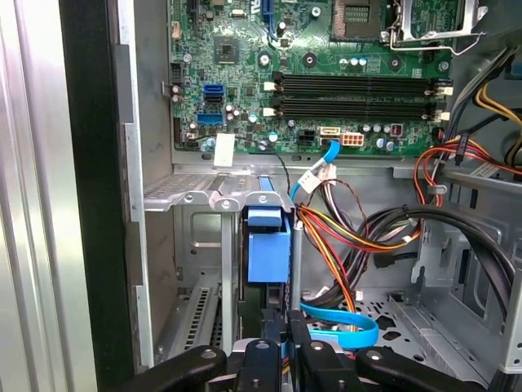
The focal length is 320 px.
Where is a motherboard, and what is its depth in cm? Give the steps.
Position in the image: (289, 75)
Opposite edges: (170, 77), (448, 77)
Span in pixels = 448 - 170 = 278 px
Real span ~ 24.3 cm
Distance = focal length * real span / span in pixels = 320 * 24.3 / 278 = 28.0 cm
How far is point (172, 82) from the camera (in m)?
0.271
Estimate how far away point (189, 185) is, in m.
0.217
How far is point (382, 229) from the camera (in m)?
0.276
